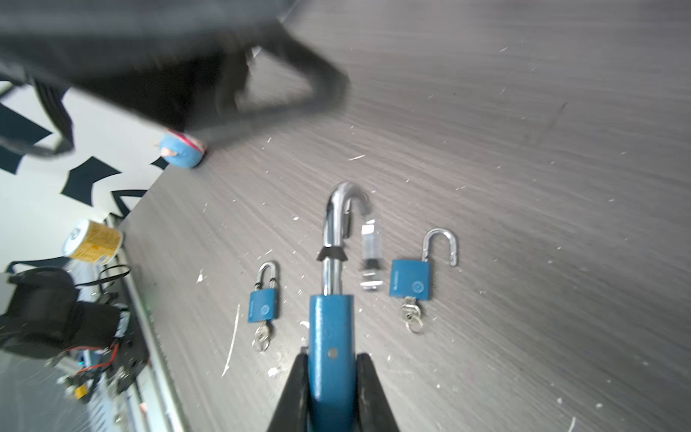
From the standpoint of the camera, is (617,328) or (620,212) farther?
(620,212)

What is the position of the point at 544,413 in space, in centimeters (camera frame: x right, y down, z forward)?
(14.5, 13.5, 19.0)

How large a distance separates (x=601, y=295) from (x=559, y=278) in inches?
1.03

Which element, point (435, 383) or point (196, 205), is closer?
point (435, 383)

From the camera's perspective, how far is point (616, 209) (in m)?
0.228

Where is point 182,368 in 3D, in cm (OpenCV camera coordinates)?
(-21.9, 19.1, 32.3)

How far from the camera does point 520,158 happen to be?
275 mm

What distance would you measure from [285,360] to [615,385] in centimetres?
27.4

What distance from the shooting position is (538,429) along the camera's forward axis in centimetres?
18.8

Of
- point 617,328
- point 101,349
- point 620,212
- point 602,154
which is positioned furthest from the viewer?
point 101,349

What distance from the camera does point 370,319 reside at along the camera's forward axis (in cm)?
26.3

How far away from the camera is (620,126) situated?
254 millimetres

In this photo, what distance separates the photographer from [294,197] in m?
0.374

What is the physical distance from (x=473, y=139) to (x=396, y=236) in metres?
0.139

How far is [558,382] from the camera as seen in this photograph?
0.195 meters

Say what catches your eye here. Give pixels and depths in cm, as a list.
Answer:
- blue padlock (333, 325): 7.3 cm

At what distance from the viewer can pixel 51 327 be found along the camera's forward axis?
0.291 meters

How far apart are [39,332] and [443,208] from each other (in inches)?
19.68
